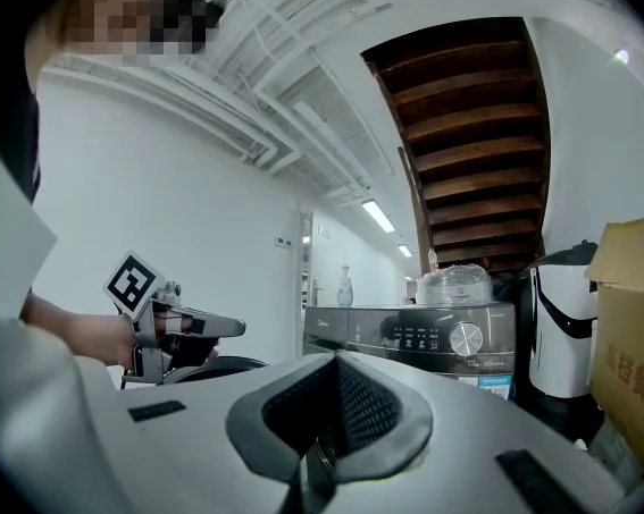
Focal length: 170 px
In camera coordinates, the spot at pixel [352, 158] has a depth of 5 ft.
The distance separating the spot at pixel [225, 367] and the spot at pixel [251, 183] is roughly 5 ft.
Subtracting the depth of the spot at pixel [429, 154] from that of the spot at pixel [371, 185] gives 4 ft.
